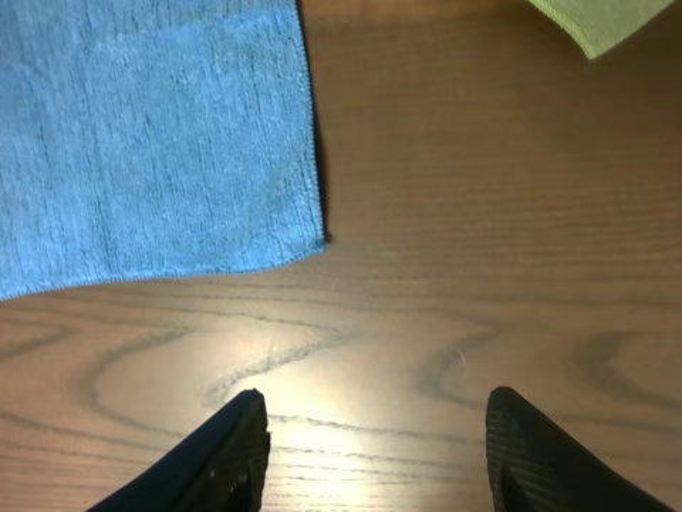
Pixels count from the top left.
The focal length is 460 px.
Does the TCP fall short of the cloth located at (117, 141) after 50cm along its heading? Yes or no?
no

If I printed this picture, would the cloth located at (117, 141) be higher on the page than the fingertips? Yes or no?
Yes.

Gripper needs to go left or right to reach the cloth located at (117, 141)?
I'd say left.

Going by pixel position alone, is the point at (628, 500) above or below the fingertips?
In the image, the point at (628, 500) is below the fingertips.

